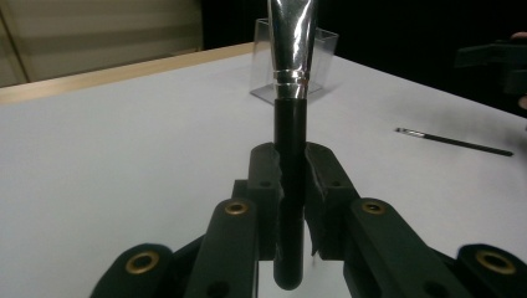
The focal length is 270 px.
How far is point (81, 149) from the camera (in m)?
0.241
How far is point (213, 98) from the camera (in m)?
0.355
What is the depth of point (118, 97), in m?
0.325
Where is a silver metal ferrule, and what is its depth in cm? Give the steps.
Pixel: (291, 13)
Edge pixels: (271, 49), (312, 49)
Size in the image = 312 - 271 = 41 px
Actual size: about 1.2 cm
Depth = focal length * actual size / size in the image = 270 * 1.2 / 41 = 7.9 cm
